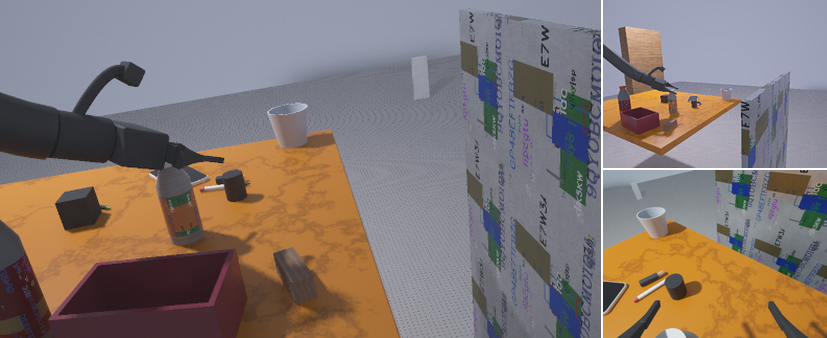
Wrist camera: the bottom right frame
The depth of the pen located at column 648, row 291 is 28 cm.
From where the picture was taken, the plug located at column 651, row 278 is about 30 cm away.
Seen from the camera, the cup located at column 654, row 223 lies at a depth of 40 cm.
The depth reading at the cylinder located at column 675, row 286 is 24 cm.
